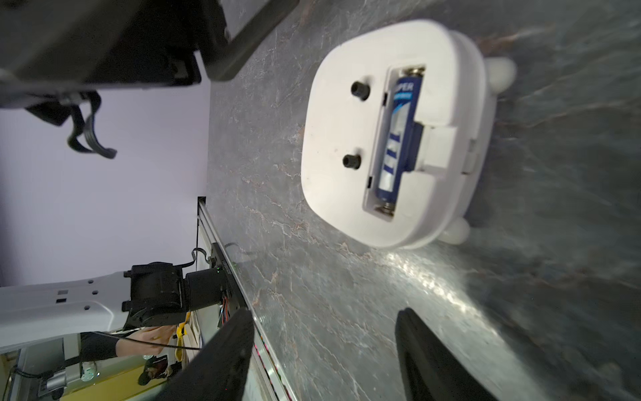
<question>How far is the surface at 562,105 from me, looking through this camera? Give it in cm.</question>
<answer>8.0 centimeters.</answer>
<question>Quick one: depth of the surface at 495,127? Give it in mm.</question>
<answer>95 millimeters.</answer>
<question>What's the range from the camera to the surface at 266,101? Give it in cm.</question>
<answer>27.7 centimeters.</answer>
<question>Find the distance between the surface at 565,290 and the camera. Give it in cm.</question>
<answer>8.0 centimeters.</answer>
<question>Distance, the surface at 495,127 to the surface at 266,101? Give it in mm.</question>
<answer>244 millimeters.</answer>
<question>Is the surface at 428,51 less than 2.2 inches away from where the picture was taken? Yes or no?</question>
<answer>No.</answer>
